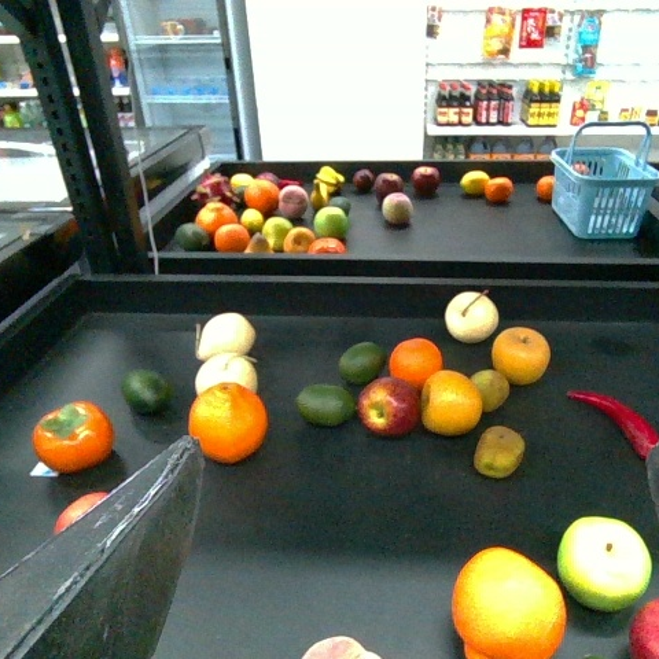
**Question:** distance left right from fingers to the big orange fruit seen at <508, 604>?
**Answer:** Close to 101 millimetres right.

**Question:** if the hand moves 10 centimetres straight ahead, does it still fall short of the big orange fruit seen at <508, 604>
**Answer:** Yep.

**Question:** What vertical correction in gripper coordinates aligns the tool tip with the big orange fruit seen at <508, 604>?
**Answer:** It's 350 millimetres down in the gripper's frame.

